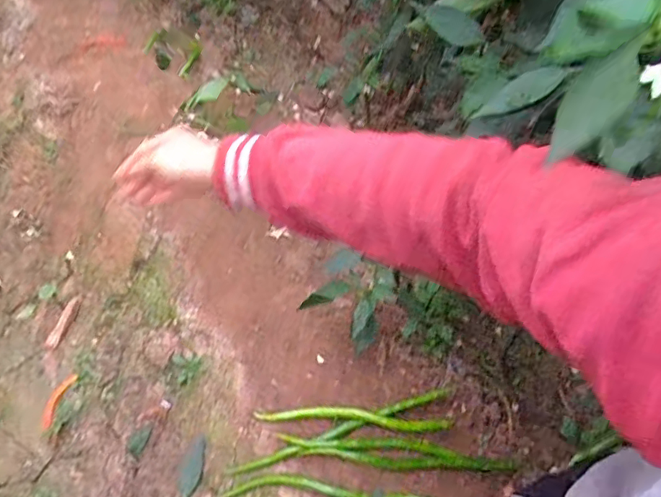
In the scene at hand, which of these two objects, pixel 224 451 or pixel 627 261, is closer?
pixel 627 261

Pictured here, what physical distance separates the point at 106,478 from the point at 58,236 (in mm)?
456

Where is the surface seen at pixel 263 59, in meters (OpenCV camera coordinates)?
(-0.152, -0.430, 1.252)

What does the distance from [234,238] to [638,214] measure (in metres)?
0.738

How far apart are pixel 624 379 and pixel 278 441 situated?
2.023ft

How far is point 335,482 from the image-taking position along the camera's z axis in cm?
76.7

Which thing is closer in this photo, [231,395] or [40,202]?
[231,395]

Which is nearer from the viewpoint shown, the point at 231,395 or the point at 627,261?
the point at 627,261

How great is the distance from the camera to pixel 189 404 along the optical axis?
851mm

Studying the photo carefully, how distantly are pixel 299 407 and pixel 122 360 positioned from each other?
0.972ft

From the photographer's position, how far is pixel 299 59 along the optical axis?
1272 mm

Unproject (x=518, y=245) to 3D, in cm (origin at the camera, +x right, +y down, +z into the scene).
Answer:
(11.5, -0.2, 33.5)

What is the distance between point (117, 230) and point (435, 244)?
758 millimetres

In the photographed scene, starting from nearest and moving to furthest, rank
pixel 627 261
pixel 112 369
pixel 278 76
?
pixel 627 261, pixel 112 369, pixel 278 76

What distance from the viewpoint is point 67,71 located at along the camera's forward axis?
3.780 ft

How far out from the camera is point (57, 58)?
1209mm

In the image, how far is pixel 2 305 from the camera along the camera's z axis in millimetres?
934

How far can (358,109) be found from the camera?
1.157m

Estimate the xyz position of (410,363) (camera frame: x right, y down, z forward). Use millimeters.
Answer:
(129, 187, 891)

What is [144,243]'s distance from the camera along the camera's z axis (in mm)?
986

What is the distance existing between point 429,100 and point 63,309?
0.799 meters

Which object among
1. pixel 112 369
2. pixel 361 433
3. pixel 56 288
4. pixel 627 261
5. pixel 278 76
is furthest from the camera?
pixel 278 76

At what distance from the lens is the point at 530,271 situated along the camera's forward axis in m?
0.321
